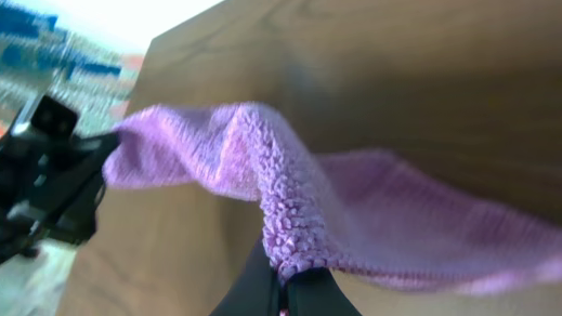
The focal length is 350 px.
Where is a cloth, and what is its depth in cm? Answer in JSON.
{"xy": [363, 219], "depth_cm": 29.0}
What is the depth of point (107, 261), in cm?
67.0
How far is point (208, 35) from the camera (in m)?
0.694
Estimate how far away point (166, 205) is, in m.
0.580
